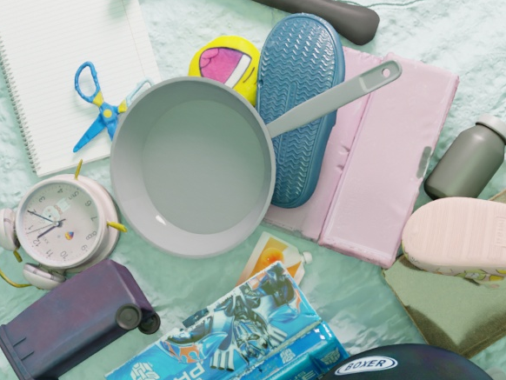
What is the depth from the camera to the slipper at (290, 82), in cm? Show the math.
Opposite edges: (308, 14), (284, 208)
True size parallel to the image plane ≈ 21.9 cm
Size in pixels = √((308 - 284)² + (208 - 14)²) = 195 px
Focal length ≈ 800 px
Depth = focal length · true size / size in pixels = 800 · 21.9 / 195 = 89.8 cm
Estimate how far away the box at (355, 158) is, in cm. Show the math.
Opposite edges: (396, 54), (324, 247)
True size parallel to the image plane ≈ 23.4 cm
Size in pixels = √((396 - 324)² + (247 - 54)²) = 206 px
Depth = focal length · true size / size in pixels = 800 · 23.4 / 206 = 90.9 cm
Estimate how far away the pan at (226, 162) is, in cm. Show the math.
Opposite edges: (386, 61), (200, 258)
True size parallel to the image plane ≈ 29.4 cm
Size in pixels = √((386 - 200)² + (258 - 61)²) = 271 px
Depth = focal length · true size / size in pixels = 800 · 29.4 / 271 = 86.8 cm
